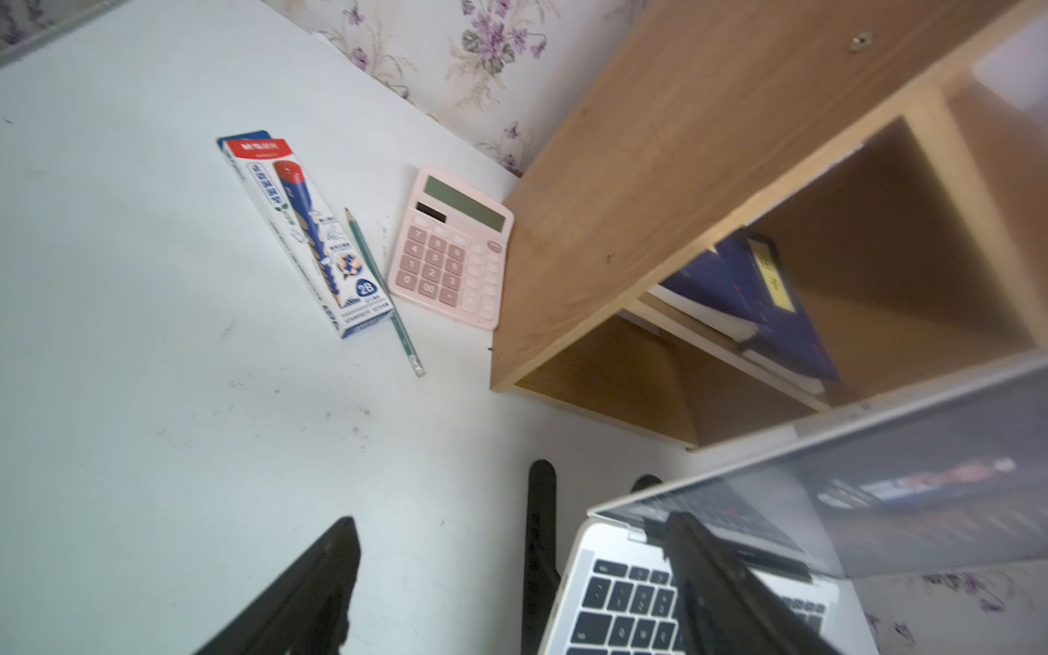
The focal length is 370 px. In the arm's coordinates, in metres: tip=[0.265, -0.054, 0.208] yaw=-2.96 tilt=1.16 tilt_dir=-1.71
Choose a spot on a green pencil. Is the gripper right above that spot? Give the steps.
Green pencil: pixel (383, 290)
Going straight down, the gripper lands at: (332, 564)
Gap right in the image ≈ -0.011 m (measured in the arm's xy plane; from this camera angle, the point appears right of the landing spot)
Gap up in the image ≈ 0.200 m
Image right, in the arm's axes = (cos(yaw), sin(yaw)) = (cos(-2.96), sin(-2.96)) = (-0.984, -0.181)
Image up, in the arm's axes = (-sin(yaw), cos(yaw)) = (0.181, -0.984)
Move = gap right × image right + gap up × image up = -0.011 × (-0.984, -0.181) + 0.200 × (0.181, -0.984) = (0.047, -0.195) m
Target = tip + move = (0.265, -0.054) + (0.047, -0.195) = (0.312, -0.249) m
Length of the move = √(0.047² + (-0.195)²) = 0.201 m
Lined up (within 0.02 m)? 0.201 ≥ 0.02, so no
